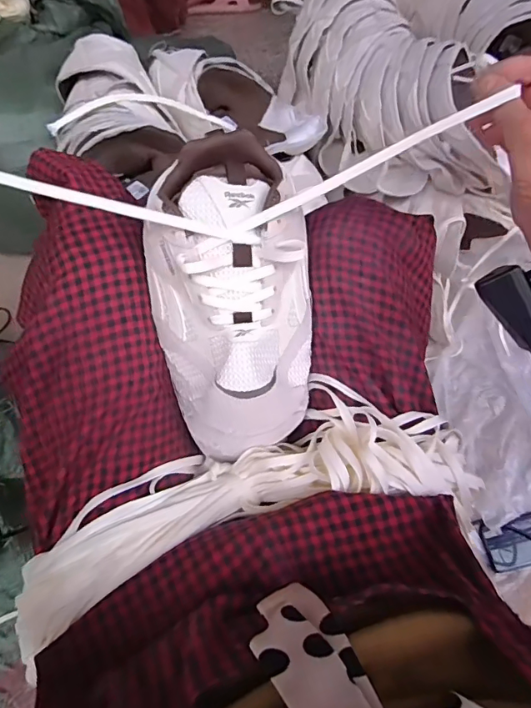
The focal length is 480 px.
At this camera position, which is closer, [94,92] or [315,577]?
[315,577]

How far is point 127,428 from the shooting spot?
0.389 m

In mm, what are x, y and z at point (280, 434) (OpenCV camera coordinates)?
(13, 69, 411)

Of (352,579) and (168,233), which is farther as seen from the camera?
(168,233)

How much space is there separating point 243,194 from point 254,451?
0.211 m

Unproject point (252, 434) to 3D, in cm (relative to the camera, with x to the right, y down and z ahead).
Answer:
(-1.1, 6.7, 40.2)

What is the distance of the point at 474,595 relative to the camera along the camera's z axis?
28.3cm

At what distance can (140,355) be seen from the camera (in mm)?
399

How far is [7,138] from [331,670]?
764 mm

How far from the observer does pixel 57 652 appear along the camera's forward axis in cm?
31.5

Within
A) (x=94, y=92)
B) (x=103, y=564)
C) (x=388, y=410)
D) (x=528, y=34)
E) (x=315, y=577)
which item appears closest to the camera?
(x=315, y=577)

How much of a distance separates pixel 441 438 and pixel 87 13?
41.08 inches

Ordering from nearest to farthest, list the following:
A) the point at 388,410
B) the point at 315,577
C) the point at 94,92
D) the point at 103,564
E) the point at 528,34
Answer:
the point at 315,577
the point at 103,564
the point at 388,410
the point at 94,92
the point at 528,34

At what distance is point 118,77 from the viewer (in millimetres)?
635

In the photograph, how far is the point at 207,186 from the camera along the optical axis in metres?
0.371

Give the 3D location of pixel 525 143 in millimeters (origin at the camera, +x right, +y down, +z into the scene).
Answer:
(181, -147, 335)

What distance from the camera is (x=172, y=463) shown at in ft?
1.348

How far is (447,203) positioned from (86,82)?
1.803 feet

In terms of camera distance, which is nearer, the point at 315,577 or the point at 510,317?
the point at 315,577

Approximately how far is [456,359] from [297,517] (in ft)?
2.073

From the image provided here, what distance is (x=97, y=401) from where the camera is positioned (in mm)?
379

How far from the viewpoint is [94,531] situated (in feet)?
1.204

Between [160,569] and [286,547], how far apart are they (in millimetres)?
90
